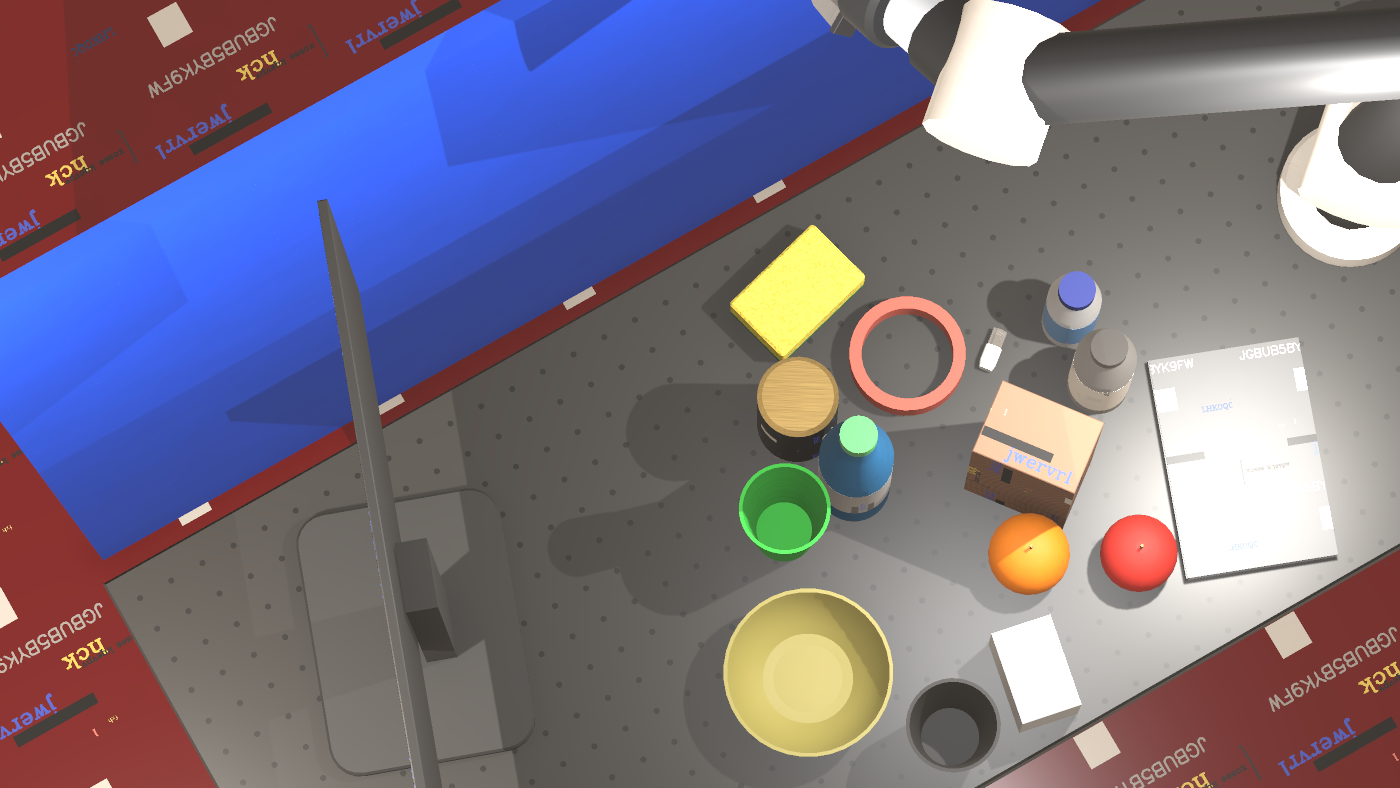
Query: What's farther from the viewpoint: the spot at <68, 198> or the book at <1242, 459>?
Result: The spot at <68, 198>
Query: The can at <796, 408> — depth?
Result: About 4.34 m
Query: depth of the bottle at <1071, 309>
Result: About 4.36 m
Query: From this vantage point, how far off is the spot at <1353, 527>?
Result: About 4.44 m
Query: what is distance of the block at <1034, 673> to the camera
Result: About 4.37 m
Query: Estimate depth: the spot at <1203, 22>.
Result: About 4.00 m
